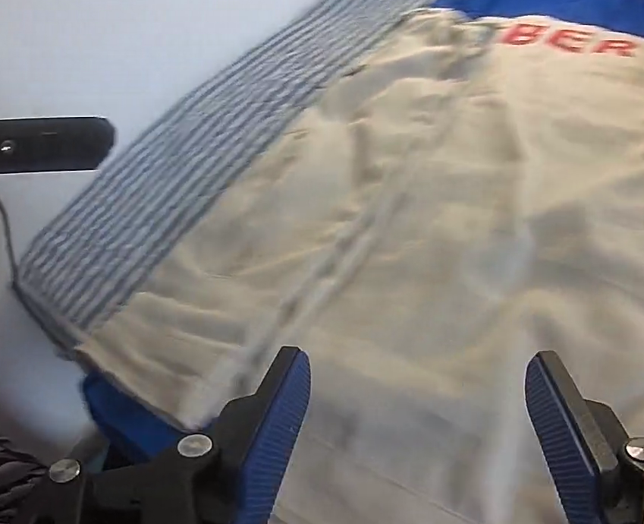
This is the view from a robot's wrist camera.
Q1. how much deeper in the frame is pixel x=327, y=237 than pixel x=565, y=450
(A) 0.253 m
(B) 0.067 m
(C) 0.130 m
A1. A

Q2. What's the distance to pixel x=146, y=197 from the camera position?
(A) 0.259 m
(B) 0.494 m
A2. B

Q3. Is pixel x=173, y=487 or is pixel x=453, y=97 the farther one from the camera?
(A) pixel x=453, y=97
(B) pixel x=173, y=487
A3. A

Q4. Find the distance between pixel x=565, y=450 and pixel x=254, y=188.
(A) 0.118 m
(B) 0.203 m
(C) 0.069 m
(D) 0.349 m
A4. D

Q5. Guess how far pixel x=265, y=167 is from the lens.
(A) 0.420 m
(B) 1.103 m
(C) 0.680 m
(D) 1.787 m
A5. A

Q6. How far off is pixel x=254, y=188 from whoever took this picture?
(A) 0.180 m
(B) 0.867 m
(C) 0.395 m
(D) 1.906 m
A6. C

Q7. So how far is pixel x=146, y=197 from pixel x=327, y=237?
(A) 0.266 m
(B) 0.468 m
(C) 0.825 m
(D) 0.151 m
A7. A

